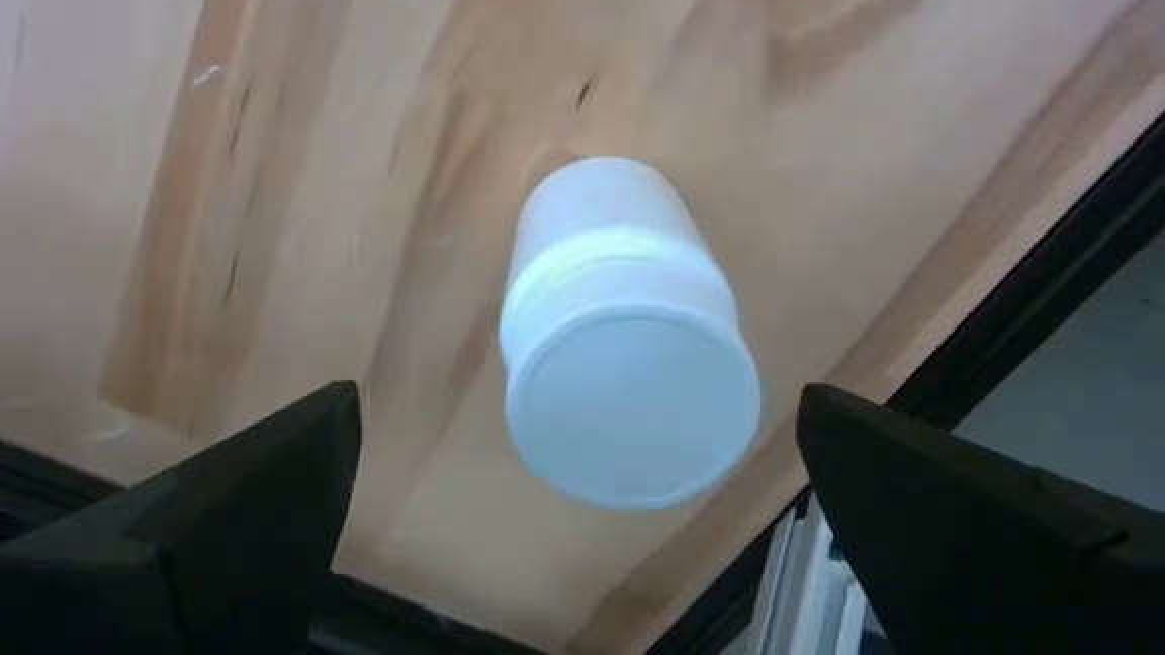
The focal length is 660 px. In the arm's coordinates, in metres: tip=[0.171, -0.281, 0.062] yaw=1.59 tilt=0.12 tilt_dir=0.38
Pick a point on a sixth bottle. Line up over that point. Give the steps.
Sixth bottle: at (623, 356)
Going straight down, the gripper lands at: (584, 411)
Offset right in the picture ≈ 0.003 m
Offset up in the picture ≈ 0.020 m
Picture right, in the arm's axes = (cos(yaw), sin(yaw)) = (cos(1.59), sin(1.59)) = (-0.019, 1.000)
Picture up, in the arm's axes = (-sin(yaw), cos(yaw)) = (-1.000, -0.019)
Move = offset right × picture right + offset up × picture up = 0.003 × (-0.019, 1.000) + 0.020 × (-1.000, -0.019) = (-0.020, 0.003) m
New position = tip + move = (0.171, -0.281) + (-0.020, 0.003) = (0.151, -0.278) m
Distance to move = √((-0.020)² + 0.003²) = 0.02022 m
Lined up before the move (within 0.02 m)? 0.02022 ≥ 0.02, so no
